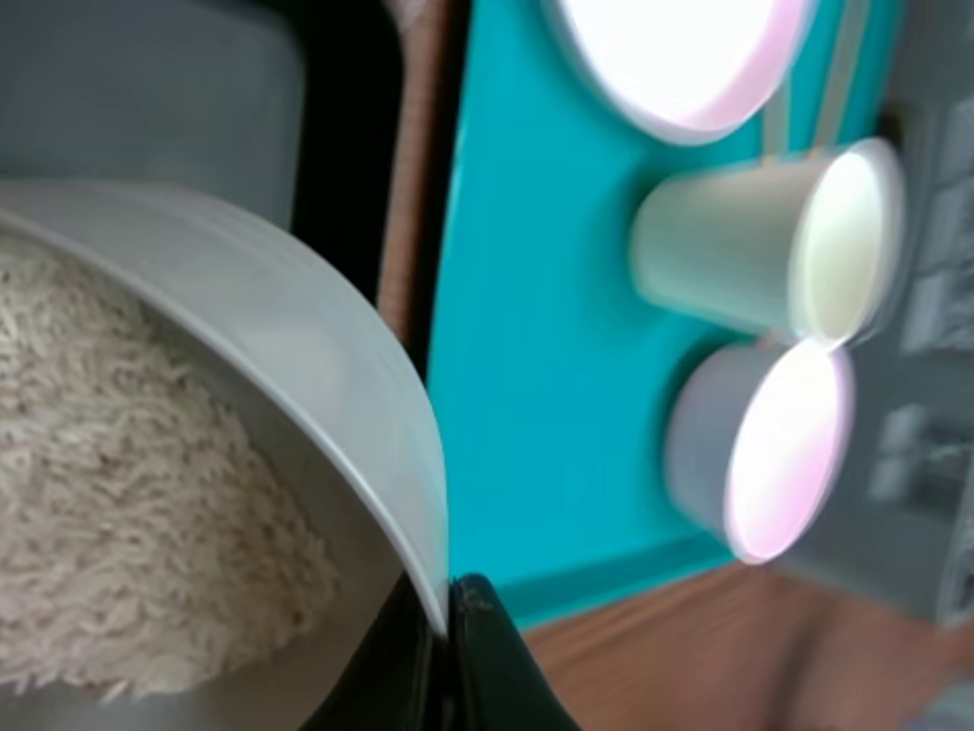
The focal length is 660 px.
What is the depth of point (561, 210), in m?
0.274
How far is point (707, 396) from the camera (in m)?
0.329
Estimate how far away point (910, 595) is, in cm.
40.9
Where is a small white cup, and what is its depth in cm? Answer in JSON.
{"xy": [763, 242], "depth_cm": 24.2}
